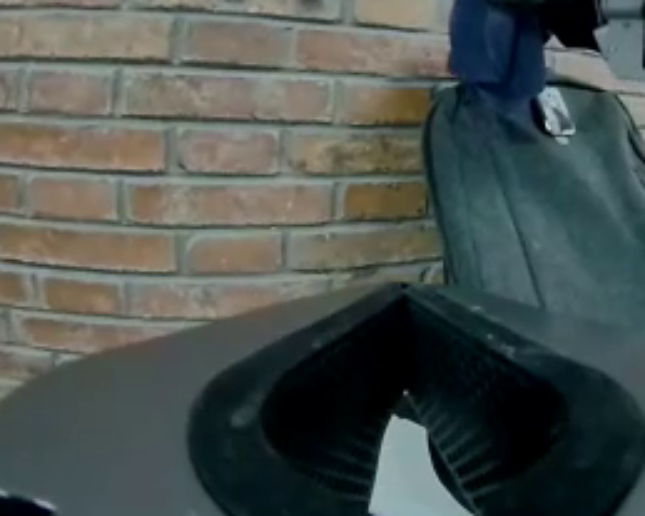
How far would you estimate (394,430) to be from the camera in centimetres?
39.3

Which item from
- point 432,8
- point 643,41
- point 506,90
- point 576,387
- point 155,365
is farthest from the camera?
point 432,8

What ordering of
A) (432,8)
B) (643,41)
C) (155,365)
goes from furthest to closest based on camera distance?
(432,8) > (643,41) > (155,365)

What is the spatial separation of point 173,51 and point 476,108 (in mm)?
328

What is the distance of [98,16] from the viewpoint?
32.2 cm

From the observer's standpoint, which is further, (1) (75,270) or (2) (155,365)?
(1) (75,270)

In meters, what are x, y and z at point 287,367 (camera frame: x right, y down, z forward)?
(-0.007, 0.022, 0.082)

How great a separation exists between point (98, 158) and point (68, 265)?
0.13m

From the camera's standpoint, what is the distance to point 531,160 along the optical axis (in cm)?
32.3

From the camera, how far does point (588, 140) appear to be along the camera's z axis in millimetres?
337

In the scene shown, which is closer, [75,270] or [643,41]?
[643,41]

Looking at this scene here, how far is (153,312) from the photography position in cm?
46.5

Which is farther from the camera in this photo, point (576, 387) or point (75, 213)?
point (75, 213)

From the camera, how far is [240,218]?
42.9cm

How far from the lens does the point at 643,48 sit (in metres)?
0.17

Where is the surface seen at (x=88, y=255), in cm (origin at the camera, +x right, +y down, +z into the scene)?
(-26.6, 1.3, 42.7)

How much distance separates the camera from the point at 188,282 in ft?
1.49

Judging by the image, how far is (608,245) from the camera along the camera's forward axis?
0.28m

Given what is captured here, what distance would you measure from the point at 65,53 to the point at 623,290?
1.896ft

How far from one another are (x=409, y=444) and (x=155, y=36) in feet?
1.58

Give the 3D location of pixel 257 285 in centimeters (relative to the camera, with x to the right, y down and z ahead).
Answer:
(-7.5, 3.3, 46.6)

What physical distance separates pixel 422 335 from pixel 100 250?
42.2 cm

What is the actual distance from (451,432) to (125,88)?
41.2cm
